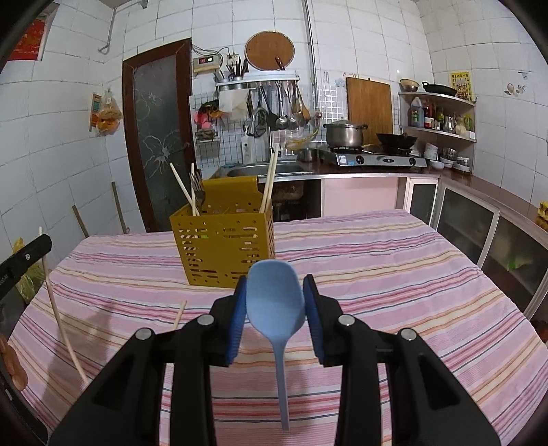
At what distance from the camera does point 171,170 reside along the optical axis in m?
1.55

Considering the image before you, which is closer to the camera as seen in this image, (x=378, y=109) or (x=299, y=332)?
(x=299, y=332)

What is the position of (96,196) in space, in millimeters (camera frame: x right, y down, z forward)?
(-1461, -237, 1253)

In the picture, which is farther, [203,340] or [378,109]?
[378,109]

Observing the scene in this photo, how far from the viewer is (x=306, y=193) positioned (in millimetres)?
1250

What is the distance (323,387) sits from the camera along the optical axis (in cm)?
17.1

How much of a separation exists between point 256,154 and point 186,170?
0.58 metres

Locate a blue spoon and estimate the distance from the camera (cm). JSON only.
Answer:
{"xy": [276, 302], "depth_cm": 9.8}

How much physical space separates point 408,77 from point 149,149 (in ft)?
7.88

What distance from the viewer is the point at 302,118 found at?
54.73 inches

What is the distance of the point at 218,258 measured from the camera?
1.030 ft

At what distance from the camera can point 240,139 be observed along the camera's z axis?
1475 mm

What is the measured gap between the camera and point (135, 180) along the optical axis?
1533 millimetres

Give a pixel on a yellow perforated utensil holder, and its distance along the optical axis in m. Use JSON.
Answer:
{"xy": [224, 247], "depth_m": 0.304}

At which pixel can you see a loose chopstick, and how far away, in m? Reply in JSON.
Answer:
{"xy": [181, 312], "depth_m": 0.279}

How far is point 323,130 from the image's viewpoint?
1460 mm

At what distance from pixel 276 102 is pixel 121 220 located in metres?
1.70

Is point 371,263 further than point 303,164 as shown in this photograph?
No

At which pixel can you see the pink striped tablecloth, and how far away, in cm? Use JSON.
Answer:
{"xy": [377, 274], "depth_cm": 32.3}

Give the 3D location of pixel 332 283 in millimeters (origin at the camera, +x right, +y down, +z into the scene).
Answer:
(92, 92, 321)

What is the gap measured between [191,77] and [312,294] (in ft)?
5.73
